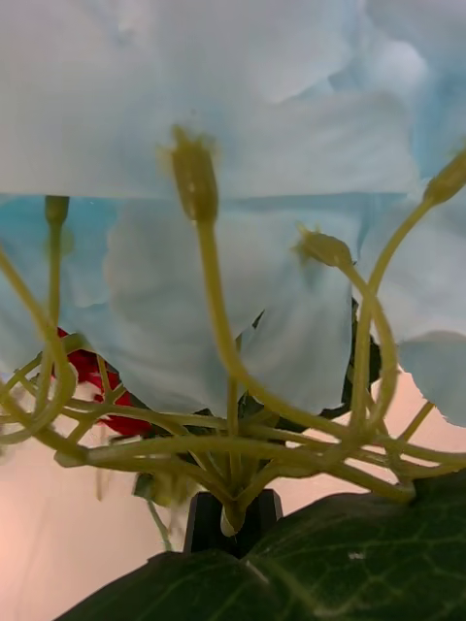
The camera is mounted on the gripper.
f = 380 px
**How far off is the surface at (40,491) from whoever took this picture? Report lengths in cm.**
Estimated at 43.1 centimeters.

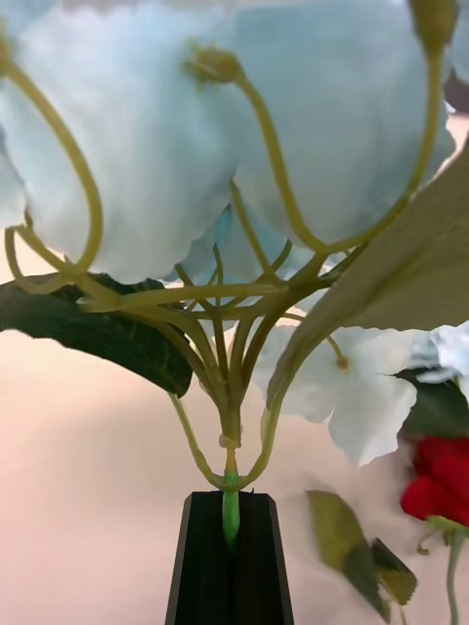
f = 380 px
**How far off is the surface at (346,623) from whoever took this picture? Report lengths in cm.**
Estimated at 26.8 centimeters.

